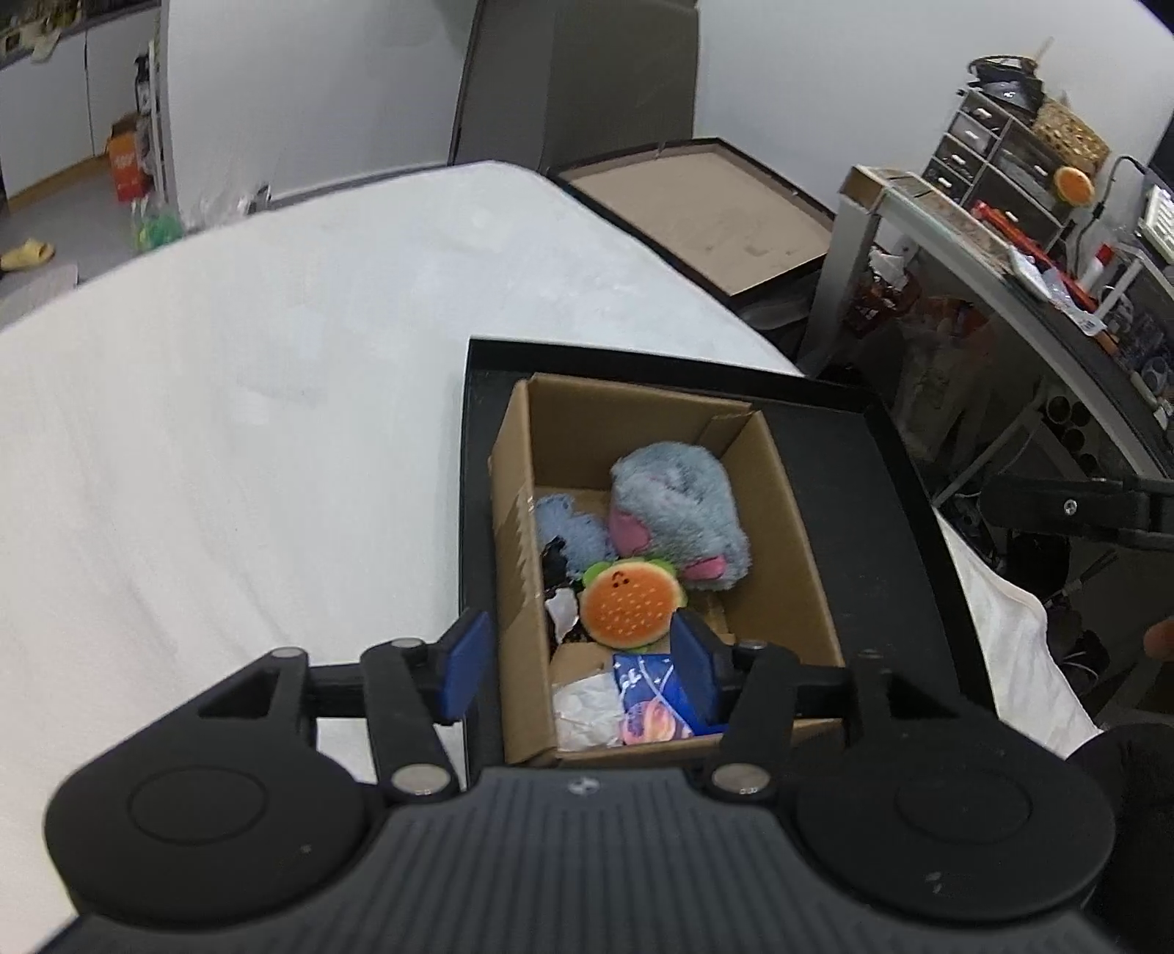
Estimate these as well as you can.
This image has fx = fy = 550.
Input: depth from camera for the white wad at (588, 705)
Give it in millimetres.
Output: Roughly 259 millimetres from the viewpoint.
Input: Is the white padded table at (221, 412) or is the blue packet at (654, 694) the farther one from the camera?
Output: The white padded table is more distant.
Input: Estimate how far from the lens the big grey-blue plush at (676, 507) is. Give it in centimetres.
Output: I'd say 30.6 centimetres.
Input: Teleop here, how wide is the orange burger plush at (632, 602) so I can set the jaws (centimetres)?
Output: 6.1 centimetres
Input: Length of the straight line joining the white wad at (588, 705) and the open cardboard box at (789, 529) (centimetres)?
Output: It comes to 14.8 centimetres.
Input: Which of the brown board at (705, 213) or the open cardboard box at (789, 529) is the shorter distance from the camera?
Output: the open cardboard box
